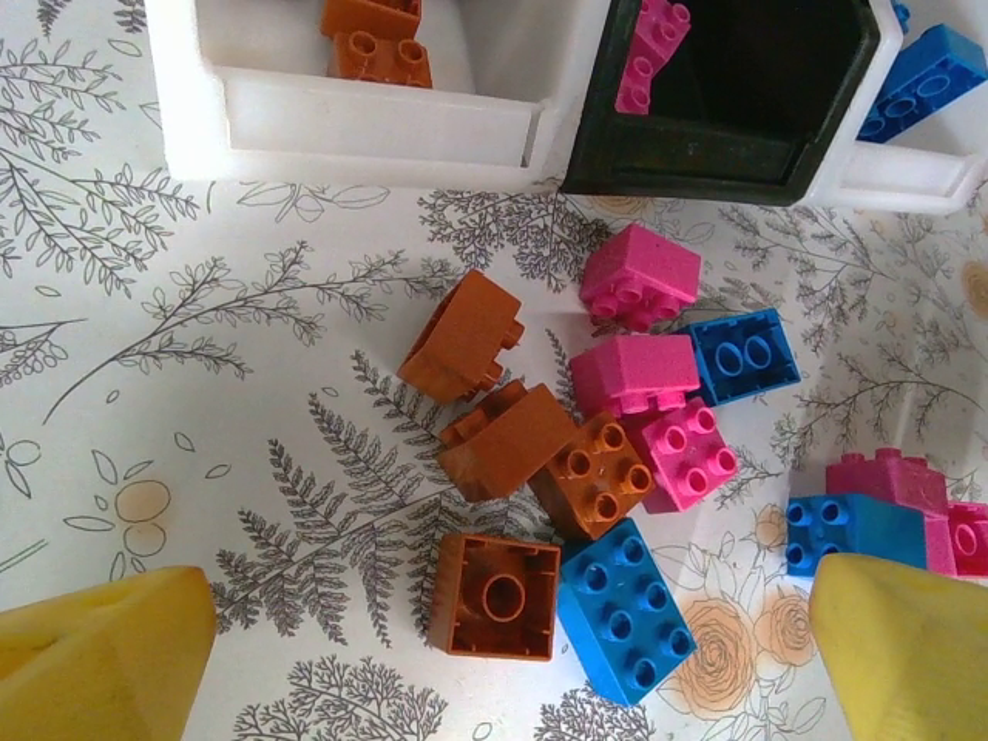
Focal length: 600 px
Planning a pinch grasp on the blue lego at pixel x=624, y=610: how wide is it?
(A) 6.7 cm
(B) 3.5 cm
(B) 3.5 cm
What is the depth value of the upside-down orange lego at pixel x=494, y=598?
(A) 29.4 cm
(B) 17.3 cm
(B) 17.3 cm
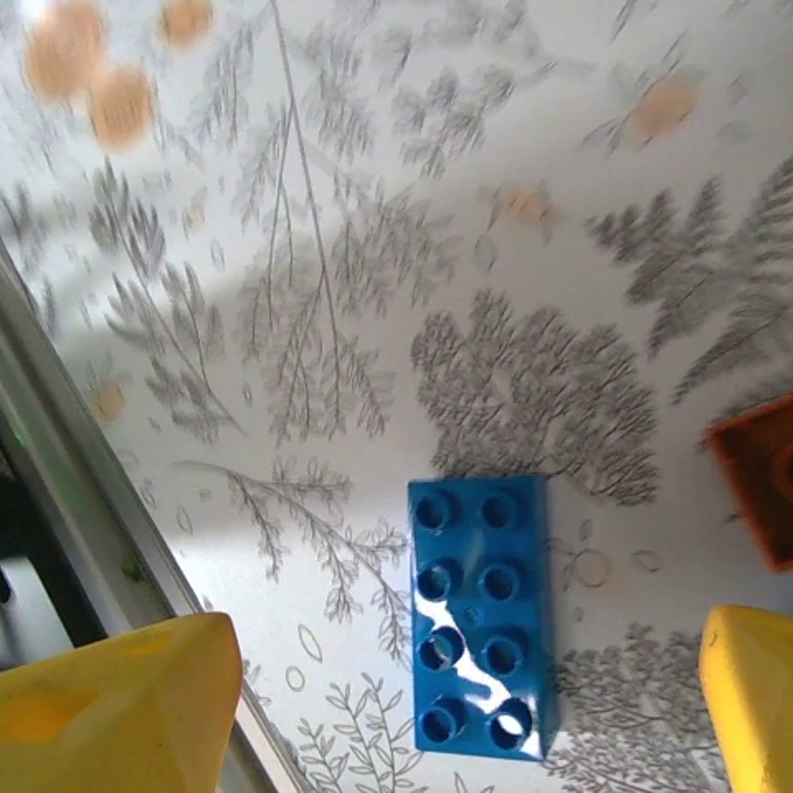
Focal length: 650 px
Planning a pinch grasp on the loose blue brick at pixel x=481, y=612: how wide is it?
3.3 cm
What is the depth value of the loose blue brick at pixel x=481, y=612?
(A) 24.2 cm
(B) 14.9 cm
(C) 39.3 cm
(B) 14.9 cm
